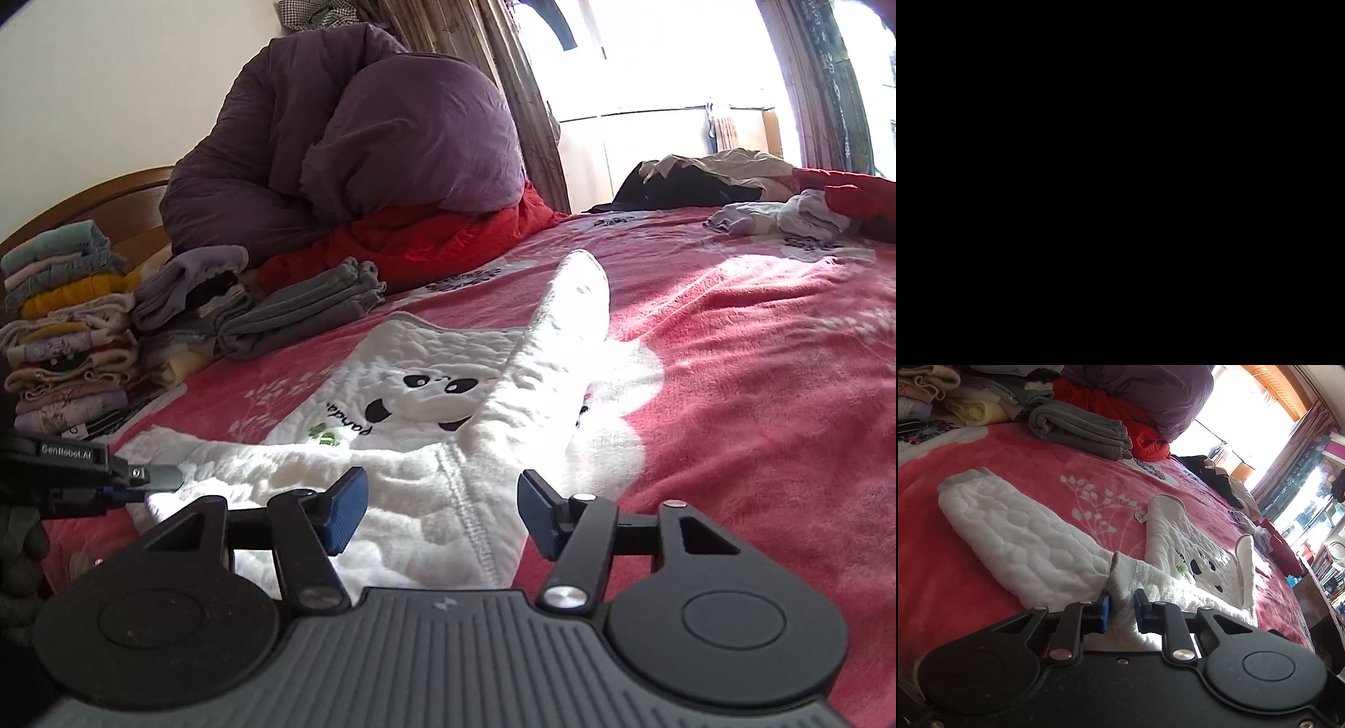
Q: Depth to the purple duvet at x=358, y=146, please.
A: 0.632 m
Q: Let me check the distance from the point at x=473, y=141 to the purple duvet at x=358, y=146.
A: 0.207 m
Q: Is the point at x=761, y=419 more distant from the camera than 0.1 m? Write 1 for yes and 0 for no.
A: 1
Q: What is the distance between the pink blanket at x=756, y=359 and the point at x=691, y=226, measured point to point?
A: 0.529 m
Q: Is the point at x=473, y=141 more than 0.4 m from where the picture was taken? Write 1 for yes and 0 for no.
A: 1
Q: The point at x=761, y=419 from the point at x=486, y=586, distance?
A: 0.190 m
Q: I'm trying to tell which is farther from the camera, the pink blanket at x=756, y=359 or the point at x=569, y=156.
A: the point at x=569, y=156
